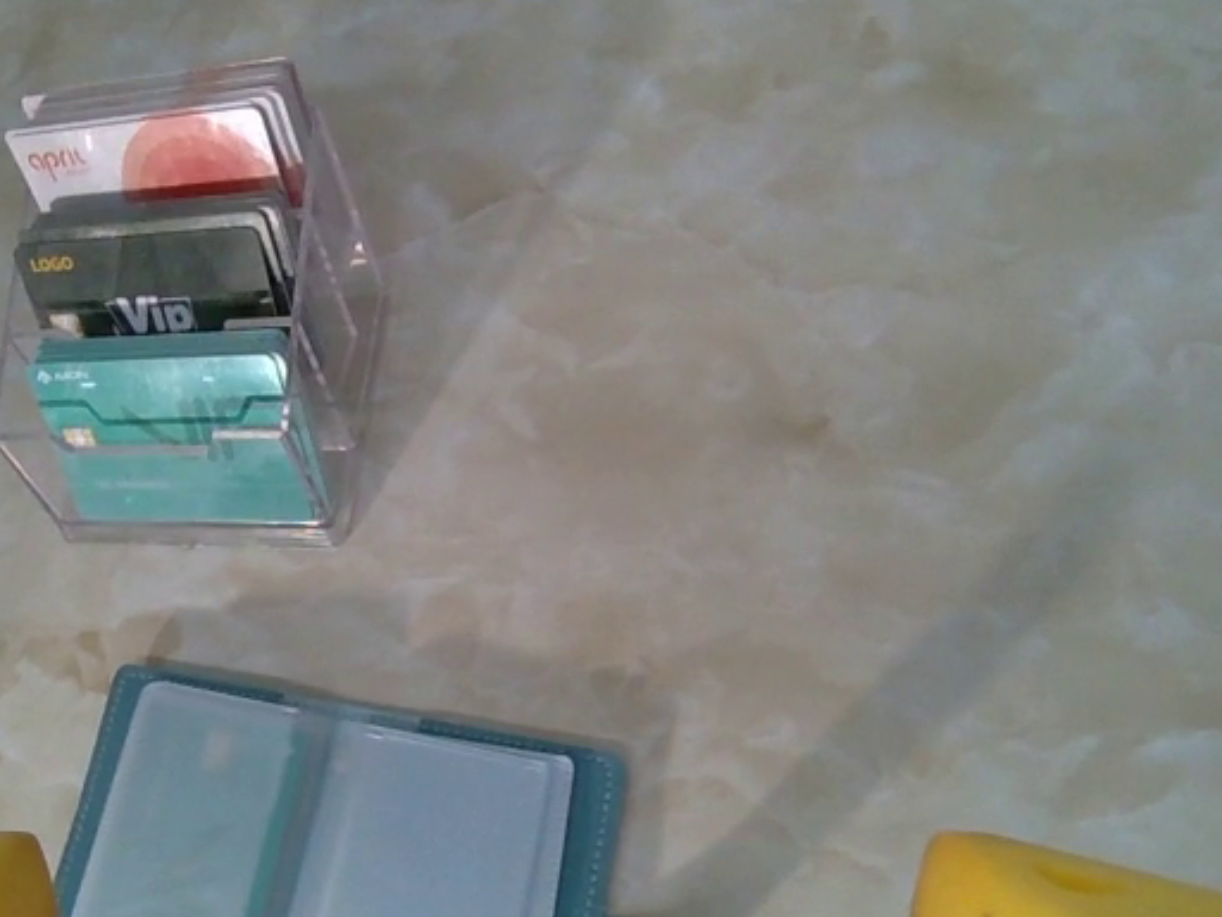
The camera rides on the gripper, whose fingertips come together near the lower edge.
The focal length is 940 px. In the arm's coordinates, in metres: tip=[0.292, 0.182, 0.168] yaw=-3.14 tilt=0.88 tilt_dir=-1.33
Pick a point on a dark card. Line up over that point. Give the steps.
Dark card: at (158, 279)
Spot straight below the gripper: (657, 901)
Offset right in the picture ≈ -0.129 m
Offset up in the picture ≈ 0.172 m
Picture right, in the arm's axes = (cos(yaw), sin(yaw)) = (cos(-3.14), sin(-3.14)) = (-1.000, -0.002)
Picture up, in the arm's axes = (-sin(yaw), cos(yaw)) = (0.002, -1.000)
Move = offset right × picture right + offset up × picture up = -0.129 × (-1.000, -0.002) + 0.172 × (0.002, -1.000) = (0.129, -0.172) m
Target = tip + move = (0.292, 0.182) + (0.129, -0.172) = (0.421, 0.010) m
Distance to move = √(0.129² + (-0.172)²) = 0.215 m
Lined up already (within 0.02 m)? 0.215 ≥ 0.02, so no
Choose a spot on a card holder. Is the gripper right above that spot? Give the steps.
Card holder: at (325, 901)
Spot straight below the gripper: (657, 901)
Offset right in the picture ≈ -0.086 m
Offset up in the picture ≈ 0.000 m
Picture right, in the arm's axes = (cos(yaw), sin(yaw)) = (cos(-3.14), sin(-3.14)) = (-1.000, -0.002)
Picture up, in the arm's axes = (-sin(yaw), cos(yaw)) = (0.002, -1.000)
Move = offset right × picture right + offset up × picture up = -0.086 × (-1.000, -0.002) + 0.000 × (0.002, -1.000) = (0.086, 0.000) m
Target = tip + move = (0.292, 0.182) + (0.086, 0.000) = (0.378, 0.182) m
Distance to move = √(0.086² + 0.000²) = 0.086 m
Lined up (within 0.02 m)? 0.086 ≥ 0.02, so no
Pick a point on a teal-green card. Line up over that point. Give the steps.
Teal-green card: at (182, 434)
Spot straight below the gripper: (657, 901)
Offset right in the picture ≈ -0.127 m
Offset up in the picture ≈ 0.130 m
Picture right, in the arm's axes = (cos(yaw), sin(yaw)) = (cos(-3.14), sin(-3.14)) = (-1.000, -0.002)
Picture up, in the arm's axes = (-sin(yaw), cos(yaw)) = (0.002, -1.000)
Move = offset right × picture right + offset up × picture up = -0.127 × (-1.000, -0.002) + 0.130 × (0.002, -1.000) = (0.127, -0.130) m
Target = tip + move = (0.292, 0.182) + (0.127, -0.130) = (0.419, 0.052) m
Distance to move = √(0.127² + (-0.130)²) = 0.182 m
Lined up already (within 0.02 m)? 0.182 ≥ 0.02, so no
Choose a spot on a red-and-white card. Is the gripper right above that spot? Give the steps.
Red-and-white card: at (158, 158)
Spot straight below the gripper: (657, 901)
Offset right in the picture ≈ -0.122 m
Offset up in the picture ≈ 0.202 m
Picture right, in the arm's axes = (cos(yaw), sin(yaw)) = (cos(-3.14), sin(-3.14)) = (-1.000, -0.002)
Picture up, in the arm's axes = (-sin(yaw), cos(yaw)) = (0.002, -1.000)
Move = offset right × picture right + offset up × picture up = -0.122 × (-1.000, -0.002) + 0.202 × (0.002, -1.000) = (0.122, -0.202) m
Target = tip + move = (0.292, 0.182) + (0.122, -0.202) = (0.414, -0.020) m
Distance to move = √(0.122² + (-0.202)²) = 0.236 m
Lined up (within 0.02 m)? 0.236 ≥ 0.02, so no
